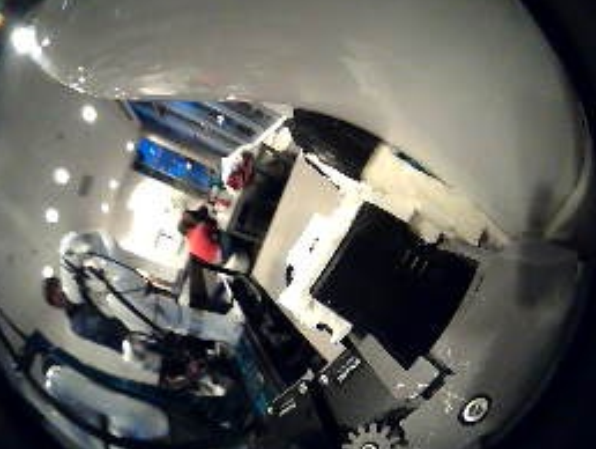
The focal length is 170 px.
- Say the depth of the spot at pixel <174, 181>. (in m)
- 5.21m
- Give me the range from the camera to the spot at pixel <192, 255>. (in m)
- 1.32m
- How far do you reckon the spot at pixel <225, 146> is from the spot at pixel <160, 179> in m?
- 2.72m
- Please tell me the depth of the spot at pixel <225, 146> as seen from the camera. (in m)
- 4.85m
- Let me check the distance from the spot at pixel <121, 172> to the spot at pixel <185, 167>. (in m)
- 2.31m
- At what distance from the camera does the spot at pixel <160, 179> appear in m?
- 4.92m
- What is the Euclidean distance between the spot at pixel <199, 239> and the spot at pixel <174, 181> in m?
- 4.76m
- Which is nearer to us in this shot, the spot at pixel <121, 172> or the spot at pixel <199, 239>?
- the spot at pixel <199, 239>
